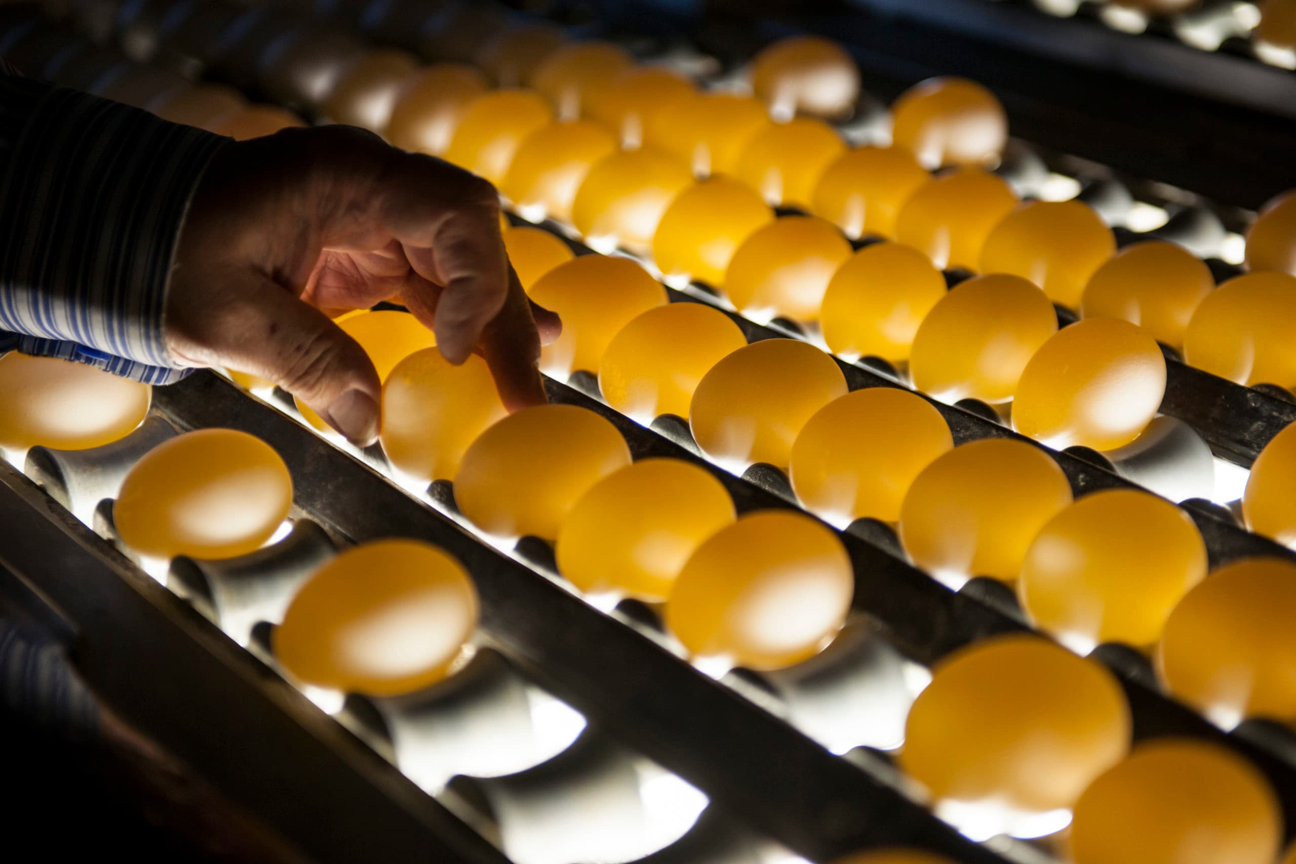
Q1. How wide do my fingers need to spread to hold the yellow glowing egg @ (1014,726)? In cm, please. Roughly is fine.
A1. about 4 centimeters

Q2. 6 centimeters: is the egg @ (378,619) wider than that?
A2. no

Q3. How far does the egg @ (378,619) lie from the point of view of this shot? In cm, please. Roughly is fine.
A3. about 45 centimeters

